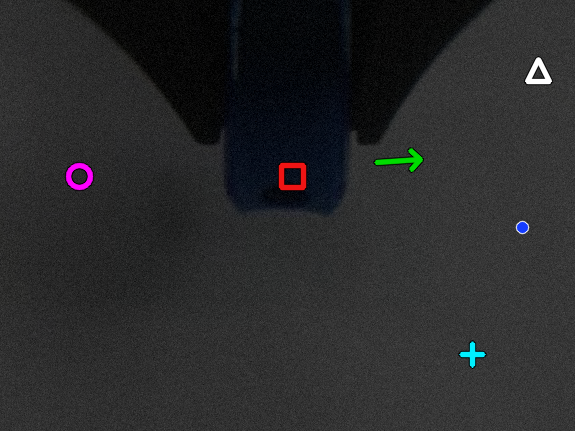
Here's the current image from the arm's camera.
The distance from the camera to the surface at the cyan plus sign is 0.143 m.
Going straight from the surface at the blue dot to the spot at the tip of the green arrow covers 0.029 m.
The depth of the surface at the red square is 0.106 m.
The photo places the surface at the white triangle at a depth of 0.181 m.
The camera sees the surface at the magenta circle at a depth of 0.154 m.
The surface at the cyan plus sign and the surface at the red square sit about 0.065 m from each other.
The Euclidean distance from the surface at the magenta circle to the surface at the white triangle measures 0.121 m.
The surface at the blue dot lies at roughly 0.159 m from the camera.
